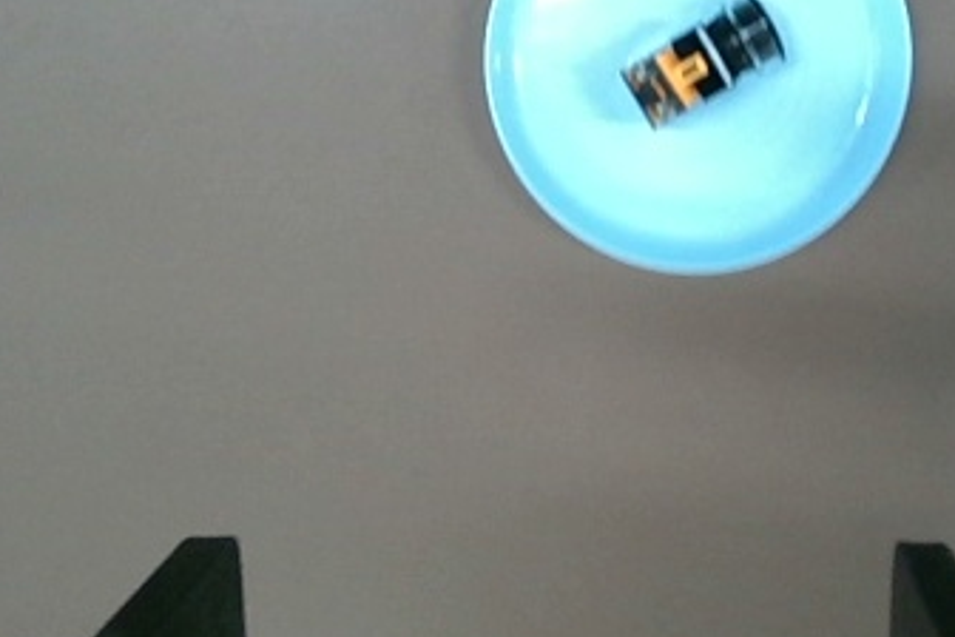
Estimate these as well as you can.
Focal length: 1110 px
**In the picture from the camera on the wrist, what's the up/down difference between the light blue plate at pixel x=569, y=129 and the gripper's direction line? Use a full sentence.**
To line the gripper up with the light blue plate at pixel x=569, y=129 in its own frame, it must move 5.8 cm up.

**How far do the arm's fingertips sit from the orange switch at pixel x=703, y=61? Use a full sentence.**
The straight-line distance between the gripper tips and the orange switch at pixel x=703, y=61 is 32.1 cm.

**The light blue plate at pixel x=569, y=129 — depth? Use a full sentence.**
From where the picture was taken, the light blue plate at pixel x=569, y=129 is about 49.7 cm away.

